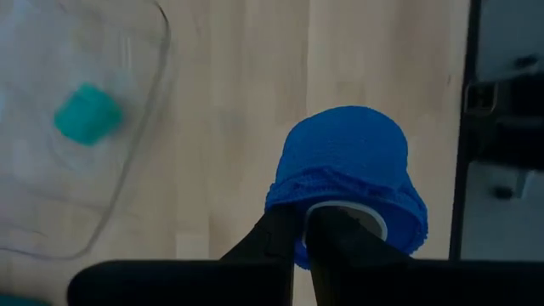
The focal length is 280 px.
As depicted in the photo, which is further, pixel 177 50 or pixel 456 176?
pixel 456 176

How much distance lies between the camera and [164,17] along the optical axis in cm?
34.0

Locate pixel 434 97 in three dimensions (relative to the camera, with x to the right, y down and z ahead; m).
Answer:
(0.244, -0.088, 0.413)

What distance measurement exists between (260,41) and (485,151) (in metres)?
0.384

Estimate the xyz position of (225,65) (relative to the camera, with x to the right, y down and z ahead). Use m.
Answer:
(-0.063, -0.118, 0.358)

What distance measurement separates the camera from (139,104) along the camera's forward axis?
0.343 m

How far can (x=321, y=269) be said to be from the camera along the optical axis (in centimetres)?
7.9

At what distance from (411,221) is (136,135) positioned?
33.8 cm

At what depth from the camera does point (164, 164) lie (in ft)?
1.163

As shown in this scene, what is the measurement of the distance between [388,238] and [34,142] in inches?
15.81

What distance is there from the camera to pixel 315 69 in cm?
37.9

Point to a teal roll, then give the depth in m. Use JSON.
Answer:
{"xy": [87, 114], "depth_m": 0.291}

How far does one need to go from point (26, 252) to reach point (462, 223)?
24.36 inches

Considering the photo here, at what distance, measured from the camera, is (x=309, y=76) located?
1.241ft

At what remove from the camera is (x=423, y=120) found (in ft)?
1.356

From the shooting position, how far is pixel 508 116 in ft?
1.262

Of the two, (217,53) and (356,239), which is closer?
(356,239)

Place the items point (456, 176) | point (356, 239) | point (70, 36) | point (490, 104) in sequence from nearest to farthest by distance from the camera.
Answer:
1. point (356, 239)
2. point (70, 36)
3. point (490, 104)
4. point (456, 176)
